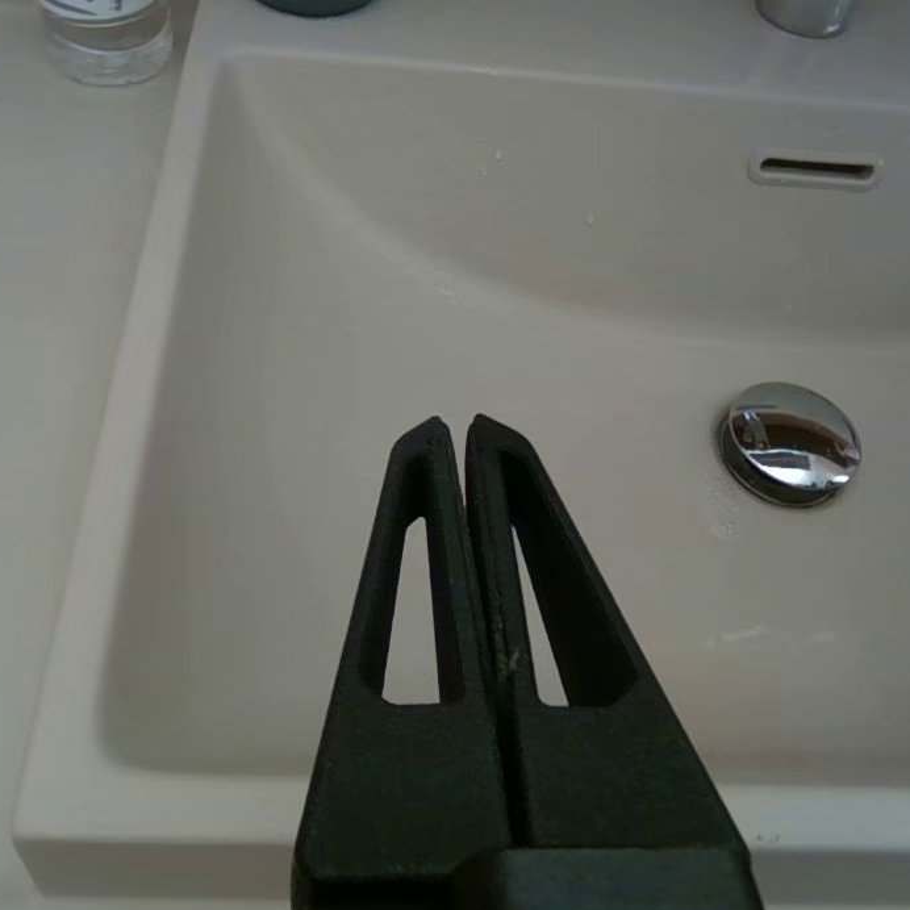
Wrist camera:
Question: the drain plug how wide
(a) 3.2 cm
(b) 6.8 cm
Answer: (b)

